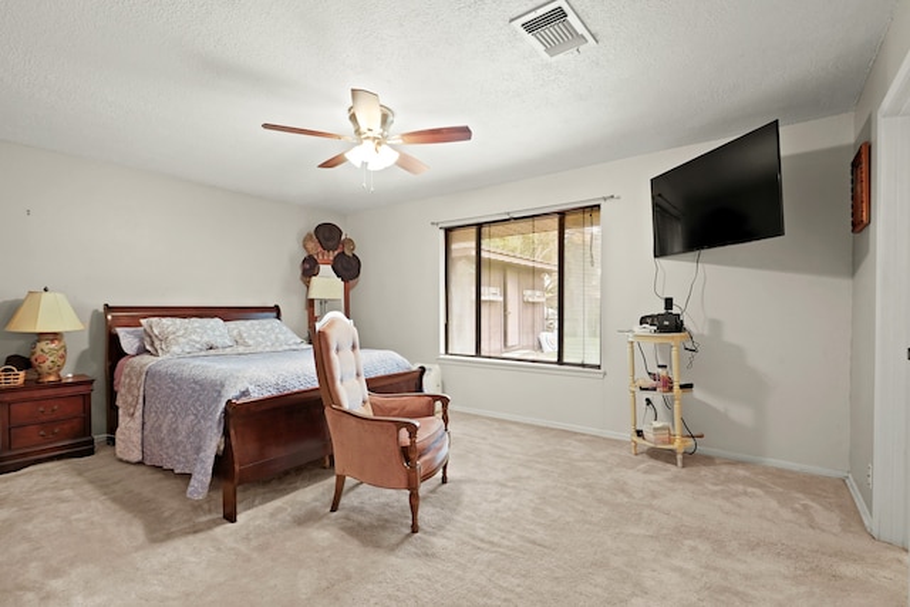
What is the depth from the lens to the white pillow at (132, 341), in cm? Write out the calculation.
Opposite edges: (116, 334), (145, 334)
Physical size across the line of sight ≈ 24.5 cm
Size in pixels = 145 - 116 = 29 px
Focal length ≈ 440 px
Distance = focal length · physical size / size in pixels = 440 · 24.5 / 29 = 371.7 cm
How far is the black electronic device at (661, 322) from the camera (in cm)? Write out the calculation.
Opposite edges: (638, 322), (683, 322)
Physical size across the line of sight ≈ 33.4 cm
Size in pixels = 683 - 638 = 45 px
Distance = focal length · physical size / size in pixels = 440 · 33.4 / 45 = 326.6 cm
